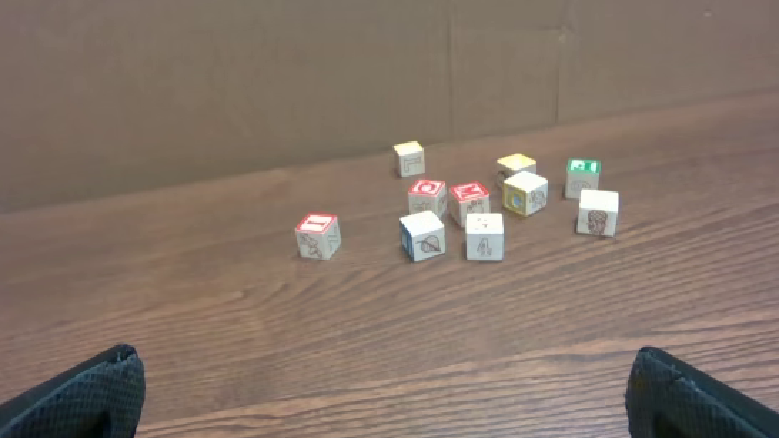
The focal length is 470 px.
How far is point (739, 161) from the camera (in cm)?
48.8
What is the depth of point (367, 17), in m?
0.553
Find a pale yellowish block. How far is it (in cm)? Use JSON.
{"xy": [517, 167], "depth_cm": 47.2}
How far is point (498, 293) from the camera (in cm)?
35.8
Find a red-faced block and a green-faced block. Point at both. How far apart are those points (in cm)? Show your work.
Red-faced block: pixel (317, 234), depth ≈ 41.0 cm
Green-faced block: pixel (581, 177), depth ≈ 45.0 cm
Difference in the image plane ≈ 25.7 cm
Depth difference = 45.0 − 41.0 = 4.0 cm
Straight-line distance = √(difference in the image plane² + depth difference²) = √(25.7² + 4.0²) = 26.0 cm
